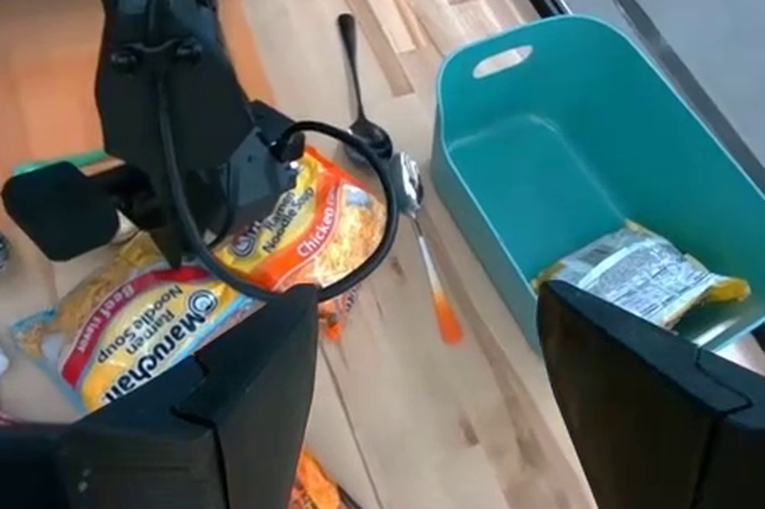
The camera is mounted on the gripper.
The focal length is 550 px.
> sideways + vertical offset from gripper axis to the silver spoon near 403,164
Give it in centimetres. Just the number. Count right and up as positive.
0.2, -7.0
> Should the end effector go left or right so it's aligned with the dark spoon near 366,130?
left
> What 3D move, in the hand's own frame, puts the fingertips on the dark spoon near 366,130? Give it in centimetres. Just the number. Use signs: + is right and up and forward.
-3.1, -4.7, 40.7
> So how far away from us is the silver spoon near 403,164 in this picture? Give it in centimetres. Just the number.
48.2
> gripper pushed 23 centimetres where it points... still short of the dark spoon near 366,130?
Yes
